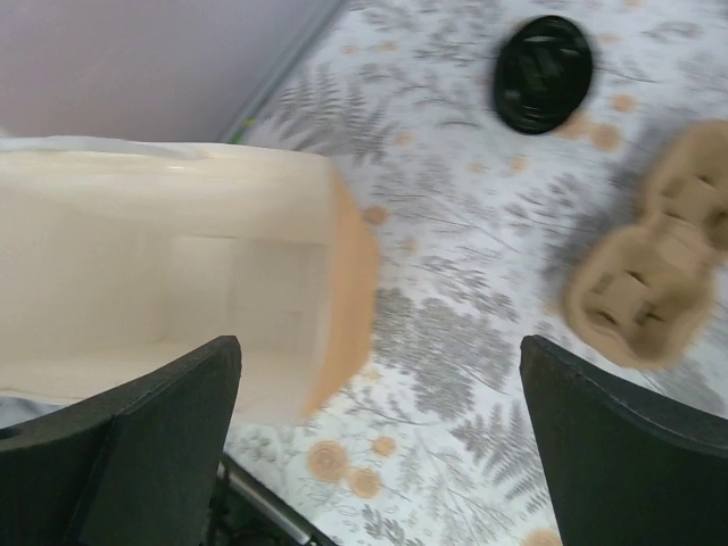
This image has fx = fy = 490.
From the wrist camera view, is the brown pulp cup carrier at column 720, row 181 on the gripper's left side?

nope

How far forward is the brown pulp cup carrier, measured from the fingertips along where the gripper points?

25.4 cm

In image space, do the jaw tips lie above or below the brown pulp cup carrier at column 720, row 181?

below

